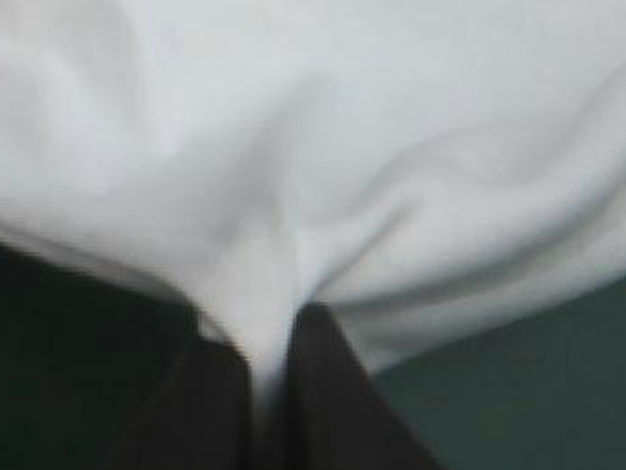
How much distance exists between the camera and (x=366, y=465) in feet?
0.270

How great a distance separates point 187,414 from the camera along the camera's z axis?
0.294 ft

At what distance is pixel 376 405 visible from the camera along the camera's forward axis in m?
0.093

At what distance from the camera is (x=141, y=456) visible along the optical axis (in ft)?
0.271

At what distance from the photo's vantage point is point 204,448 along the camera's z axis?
0.275 feet

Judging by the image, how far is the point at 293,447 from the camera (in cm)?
9.8

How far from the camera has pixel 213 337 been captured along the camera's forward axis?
0.106m

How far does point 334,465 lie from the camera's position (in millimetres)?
82
